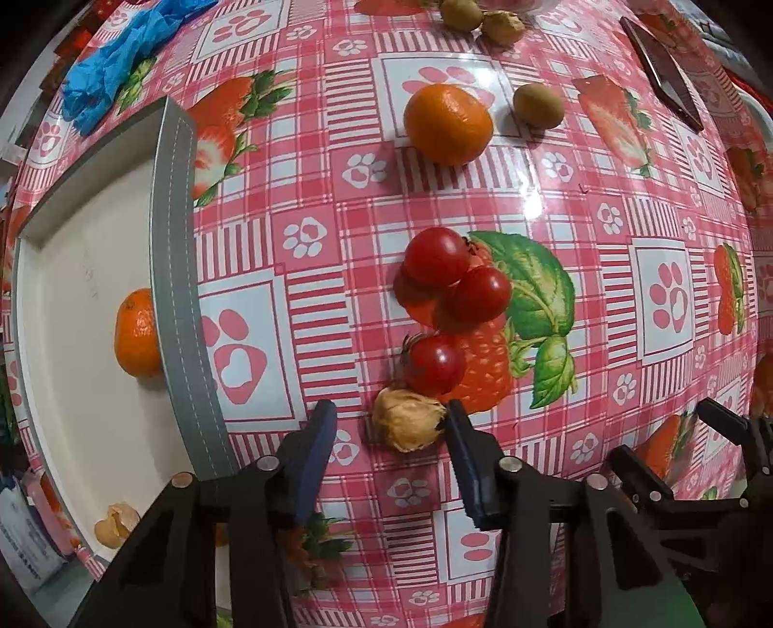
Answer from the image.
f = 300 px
Q: Ignore everything else; how wide is the tan husked fruit @ (408,419)?
A: 3.0 cm
Q: distance from camera to the tan husked fruit @ (408,419)?
A: 10.9 cm
Q: How far into the scene is the green-brown kiwi @ (538,105), counting from the camera?
A: 9.9 cm
Q: Say the depth of the orange tangerine @ (448,123).
A: 8.9 cm
Q: Could you tell me how far apart the tan husked fruit @ (408,419) and the orange tangerine @ (448,123) really are?
A: 11.3 cm
